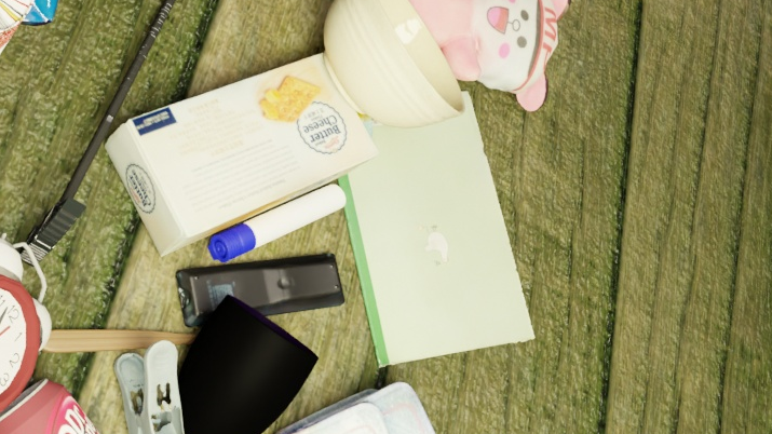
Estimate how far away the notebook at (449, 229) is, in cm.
91.9
